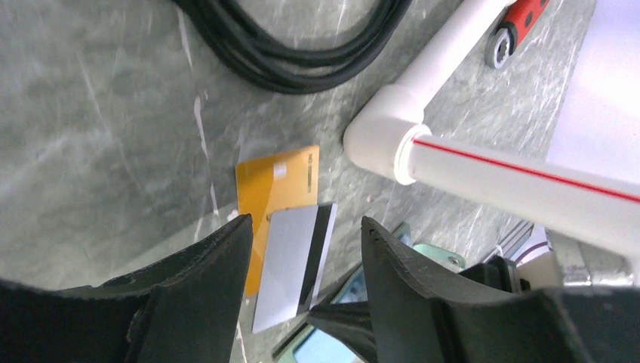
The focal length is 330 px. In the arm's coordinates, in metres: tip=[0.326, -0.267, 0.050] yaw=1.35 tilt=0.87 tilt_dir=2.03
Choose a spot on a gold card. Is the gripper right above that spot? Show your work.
Gold card: at (276, 178)
Where the gripper would land: (260, 196)
Gap right in the image ~ 0.010 m
Gap up in the image ~ 0.008 m
Image right, in the arm's axes = (cos(yaw), sin(yaw)) = (cos(1.35), sin(1.35)) = (0.219, 0.976)
Image up, in the arm's axes = (-sin(yaw), cos(yaw)) = (-0.976, 0.219)
Move = gap right * image right + gap up * image up = 0.010 * (0.219, 0.976) + 0.008 * (-0.976, 0.219) = (-0.006, 0.012) m
Target = tip + move = (0.326, -0.267) + (-0.006, 0.012) = (0.320, -0.255) m
Length of the move = sqrt((-0.006)**2 + 0.012**2) = 0.013 m
Lined up (within 0.02 m)? 0.013 < 0.02, so yes
